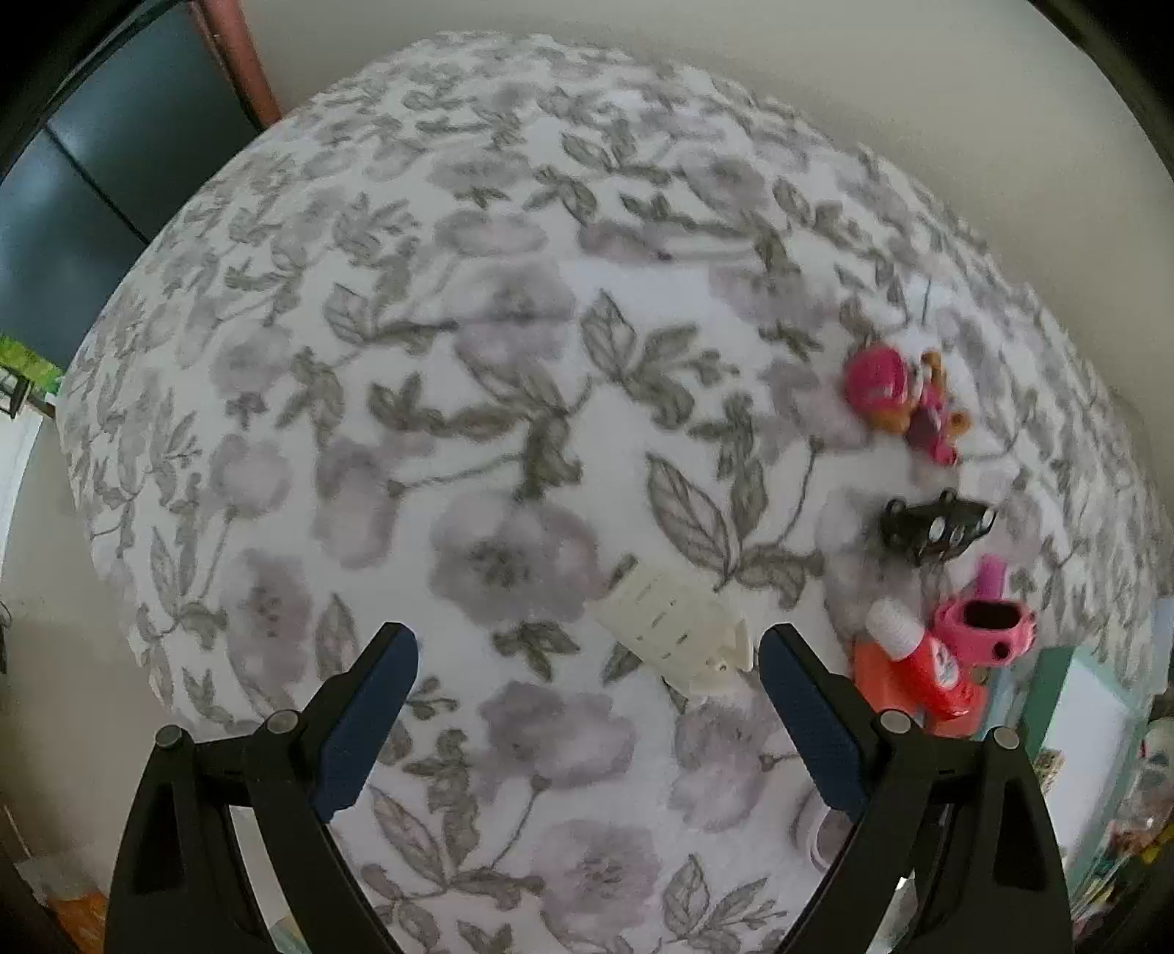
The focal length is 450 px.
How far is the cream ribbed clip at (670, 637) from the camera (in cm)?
13.9
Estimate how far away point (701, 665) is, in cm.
12.3
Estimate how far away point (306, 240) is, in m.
0.23
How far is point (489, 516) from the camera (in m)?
0.19
